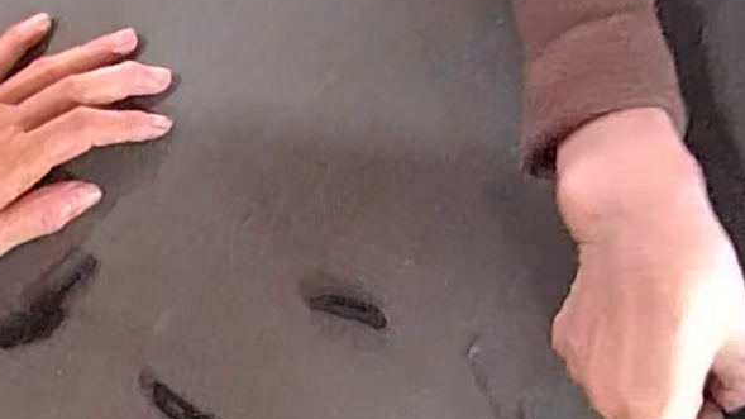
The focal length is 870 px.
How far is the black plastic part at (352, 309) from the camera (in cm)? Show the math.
Endpoints: (309, 298), (387, 322)
Physical size ≈ 3.7 cm
Apparent size = √((387 - 309)² + (322 - 298)²) = 82 px
Distance from the camera = focal length · physical size / apparent size = 870 · 3.7 / 82 = 39.3 cm
